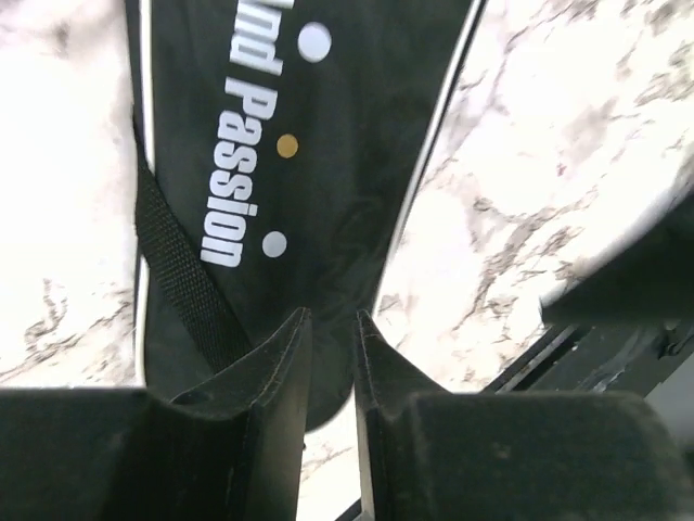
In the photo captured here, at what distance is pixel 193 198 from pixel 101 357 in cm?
8.8

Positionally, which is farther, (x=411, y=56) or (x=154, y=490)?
(x=411, y=56)

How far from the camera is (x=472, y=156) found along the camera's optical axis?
9.69 inches

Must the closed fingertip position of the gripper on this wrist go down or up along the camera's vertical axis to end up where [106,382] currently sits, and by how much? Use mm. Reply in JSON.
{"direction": "down", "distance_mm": 34}

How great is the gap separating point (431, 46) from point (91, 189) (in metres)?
0.15

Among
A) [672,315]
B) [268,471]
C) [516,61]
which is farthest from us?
[516,61]

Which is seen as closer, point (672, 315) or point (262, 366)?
point (262, 366)

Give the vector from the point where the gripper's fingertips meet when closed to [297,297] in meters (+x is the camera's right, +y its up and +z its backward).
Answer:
(-0.016, 0.005, -0.031)

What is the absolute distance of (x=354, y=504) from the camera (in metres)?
0.28

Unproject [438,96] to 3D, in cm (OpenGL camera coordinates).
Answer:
(4.0, 7.6, -19.1)

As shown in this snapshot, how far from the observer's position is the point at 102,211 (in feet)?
0.56

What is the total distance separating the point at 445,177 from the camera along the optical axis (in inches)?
9.51

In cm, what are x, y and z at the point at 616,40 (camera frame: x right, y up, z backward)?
(17.4, 14.6, -27.3)

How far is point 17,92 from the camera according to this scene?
15.1cm

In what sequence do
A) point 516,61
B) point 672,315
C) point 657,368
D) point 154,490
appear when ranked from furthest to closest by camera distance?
point 657,368 > point 516,61 > point 672,315 > point 154,490

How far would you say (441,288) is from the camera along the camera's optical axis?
261 mm

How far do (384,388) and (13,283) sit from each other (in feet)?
0.53

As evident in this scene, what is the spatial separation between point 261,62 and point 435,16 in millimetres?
79

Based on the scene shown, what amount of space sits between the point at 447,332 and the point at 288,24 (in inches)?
7.73

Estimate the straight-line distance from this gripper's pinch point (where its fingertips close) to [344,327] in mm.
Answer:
44

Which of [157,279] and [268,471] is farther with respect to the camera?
[157,279]

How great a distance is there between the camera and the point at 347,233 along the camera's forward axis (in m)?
0.18

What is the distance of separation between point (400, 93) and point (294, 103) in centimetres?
4.8

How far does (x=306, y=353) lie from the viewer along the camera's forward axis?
137 mm

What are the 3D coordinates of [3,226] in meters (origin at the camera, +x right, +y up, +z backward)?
(-0.131, 0.015, -0.159)

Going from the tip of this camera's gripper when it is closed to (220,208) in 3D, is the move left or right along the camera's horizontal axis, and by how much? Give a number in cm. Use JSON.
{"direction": "left", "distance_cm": 4.2}

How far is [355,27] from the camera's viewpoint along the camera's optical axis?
16.0 centimetres
